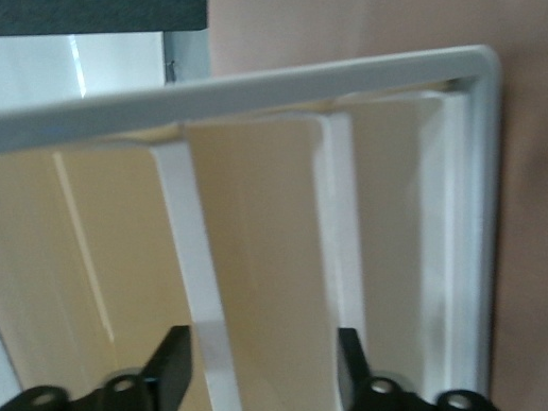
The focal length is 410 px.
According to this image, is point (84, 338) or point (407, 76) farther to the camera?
point (84, 338)

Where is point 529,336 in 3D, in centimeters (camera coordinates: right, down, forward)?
(13.4, 6.9, 20.9)

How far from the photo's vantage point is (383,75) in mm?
159

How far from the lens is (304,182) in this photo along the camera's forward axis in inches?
8.03

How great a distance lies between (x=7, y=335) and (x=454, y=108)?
200 millimetres

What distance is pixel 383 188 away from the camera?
24.9cm

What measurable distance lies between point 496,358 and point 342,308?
11.1 cm

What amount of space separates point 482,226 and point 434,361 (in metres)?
0.095

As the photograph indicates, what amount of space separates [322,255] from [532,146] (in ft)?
0.368

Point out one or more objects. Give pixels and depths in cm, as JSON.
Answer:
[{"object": "white drawer lip", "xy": [200, 297], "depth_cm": 15.3}]

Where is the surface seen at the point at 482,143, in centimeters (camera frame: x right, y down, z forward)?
(10.2, -3.0, 19.6)

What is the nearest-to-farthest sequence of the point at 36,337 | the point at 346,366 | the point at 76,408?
the point at 76,408
the point at 346,366
the point at 36,337

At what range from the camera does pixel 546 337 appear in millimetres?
200

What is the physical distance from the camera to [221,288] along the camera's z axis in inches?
12.21

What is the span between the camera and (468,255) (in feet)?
0.698

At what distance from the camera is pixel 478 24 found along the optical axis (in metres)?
0.202

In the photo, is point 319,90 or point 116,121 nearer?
point 116,121

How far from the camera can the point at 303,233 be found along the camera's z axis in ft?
0.724
